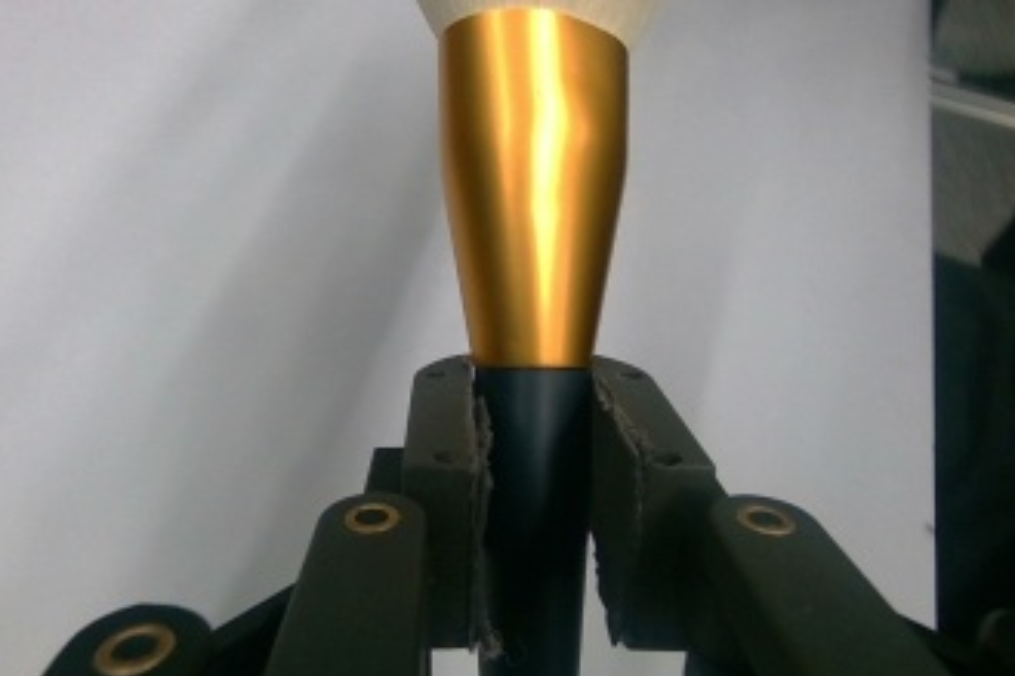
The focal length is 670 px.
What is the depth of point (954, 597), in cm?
24.7
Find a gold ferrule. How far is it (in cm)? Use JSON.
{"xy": [535, 66], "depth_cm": 7.8}
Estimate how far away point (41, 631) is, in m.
0.168
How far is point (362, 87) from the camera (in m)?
0.251
